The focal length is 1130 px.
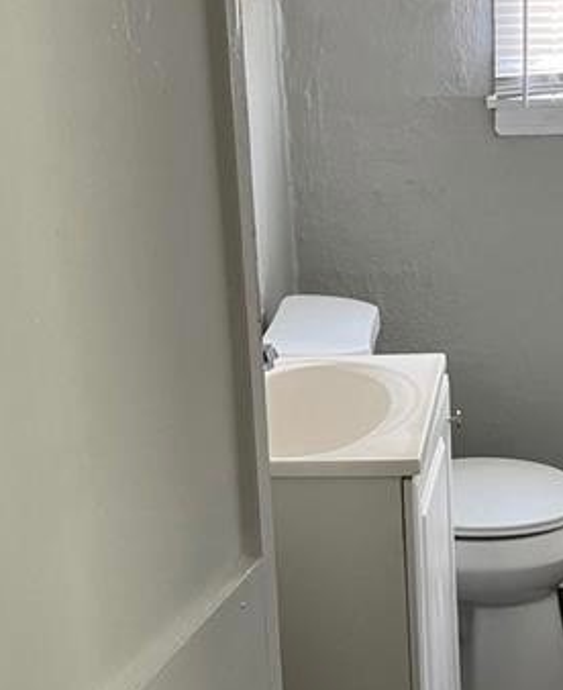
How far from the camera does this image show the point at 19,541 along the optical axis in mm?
794

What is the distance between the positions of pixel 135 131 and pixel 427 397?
1046 mm

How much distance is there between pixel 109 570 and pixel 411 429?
2.86 ft

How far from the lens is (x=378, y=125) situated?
8.62 feet

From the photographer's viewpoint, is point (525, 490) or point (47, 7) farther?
point (525, 490)

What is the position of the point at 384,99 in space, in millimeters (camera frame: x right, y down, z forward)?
(240, -577, 2604)

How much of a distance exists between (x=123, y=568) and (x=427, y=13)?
6.26 feet

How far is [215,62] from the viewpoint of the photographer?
979 millimetres

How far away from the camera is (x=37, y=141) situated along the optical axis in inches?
30.4

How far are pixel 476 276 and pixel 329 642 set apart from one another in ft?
4.04

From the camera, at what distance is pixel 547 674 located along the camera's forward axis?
244 centimetres

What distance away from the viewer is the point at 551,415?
9.12 ft

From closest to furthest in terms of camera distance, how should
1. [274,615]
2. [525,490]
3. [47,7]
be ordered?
[47,7] < [274,615] < [525,490]

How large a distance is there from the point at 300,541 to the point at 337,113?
4.22ft

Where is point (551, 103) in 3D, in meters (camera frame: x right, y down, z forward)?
(0.62, -0.56, 2.52)

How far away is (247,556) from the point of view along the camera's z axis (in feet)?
3.65

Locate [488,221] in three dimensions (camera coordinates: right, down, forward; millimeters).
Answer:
(495, -294, 2654)

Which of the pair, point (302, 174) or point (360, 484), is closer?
point (360, 484)

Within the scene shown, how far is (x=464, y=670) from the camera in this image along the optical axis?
2.42 metres

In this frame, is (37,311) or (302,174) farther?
(302,174)

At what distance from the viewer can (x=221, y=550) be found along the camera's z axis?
1.06 m

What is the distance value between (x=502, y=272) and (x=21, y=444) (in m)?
2.04

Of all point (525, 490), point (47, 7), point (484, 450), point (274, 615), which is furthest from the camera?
point (484, 450)
